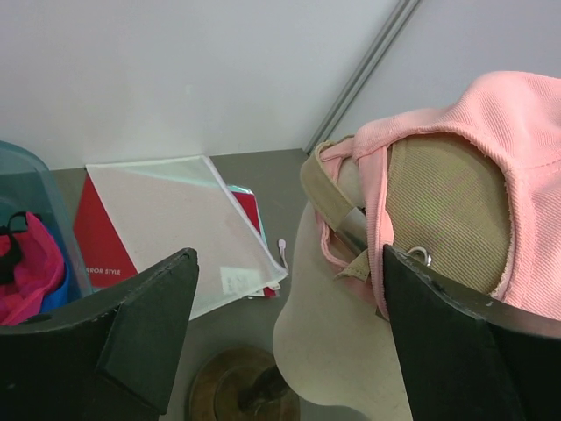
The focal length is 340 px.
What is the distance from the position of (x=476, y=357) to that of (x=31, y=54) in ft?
1.79

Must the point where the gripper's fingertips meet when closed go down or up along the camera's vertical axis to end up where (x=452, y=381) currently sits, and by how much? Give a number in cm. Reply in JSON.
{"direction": "down", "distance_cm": 2.2}

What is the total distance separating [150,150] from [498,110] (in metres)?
0.62

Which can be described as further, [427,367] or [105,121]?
[105,121]

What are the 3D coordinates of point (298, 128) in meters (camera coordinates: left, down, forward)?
(-0.035, -0.213, 0.884)

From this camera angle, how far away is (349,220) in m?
0.16

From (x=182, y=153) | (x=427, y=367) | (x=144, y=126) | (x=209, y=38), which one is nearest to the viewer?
(x=427, y=367)

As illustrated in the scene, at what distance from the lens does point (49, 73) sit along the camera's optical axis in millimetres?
447

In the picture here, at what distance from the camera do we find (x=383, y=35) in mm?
762

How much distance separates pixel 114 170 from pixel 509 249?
2.068 feet

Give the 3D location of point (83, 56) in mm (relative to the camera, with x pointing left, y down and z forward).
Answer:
(271, -208, 455)

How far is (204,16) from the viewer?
50.7cm

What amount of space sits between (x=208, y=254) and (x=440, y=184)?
0.49 m

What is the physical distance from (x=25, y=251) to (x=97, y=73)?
260mm

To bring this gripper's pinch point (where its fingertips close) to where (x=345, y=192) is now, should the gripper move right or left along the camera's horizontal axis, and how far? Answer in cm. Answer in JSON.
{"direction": "right", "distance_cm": 3.0}

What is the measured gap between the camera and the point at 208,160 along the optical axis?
0.74 metres

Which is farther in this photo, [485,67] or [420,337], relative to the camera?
[485,67]

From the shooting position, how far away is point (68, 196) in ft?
1.78

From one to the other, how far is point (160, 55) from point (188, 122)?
0.15 meters

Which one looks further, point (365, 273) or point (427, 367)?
point (365, 273)

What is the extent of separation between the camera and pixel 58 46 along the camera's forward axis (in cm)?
42.8

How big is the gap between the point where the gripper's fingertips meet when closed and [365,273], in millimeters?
37

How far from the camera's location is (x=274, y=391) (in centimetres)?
37.2

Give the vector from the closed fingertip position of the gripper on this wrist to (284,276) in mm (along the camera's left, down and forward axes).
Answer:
(2, 100, 473)

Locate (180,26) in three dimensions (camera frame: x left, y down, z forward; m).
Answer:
(0.154, -0.270, 0.498)

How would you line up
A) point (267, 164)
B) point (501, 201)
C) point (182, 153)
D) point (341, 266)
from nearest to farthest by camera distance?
point (501, 201), point (341, 266), point (182, 153), point (267, 164)

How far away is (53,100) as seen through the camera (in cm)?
47.7
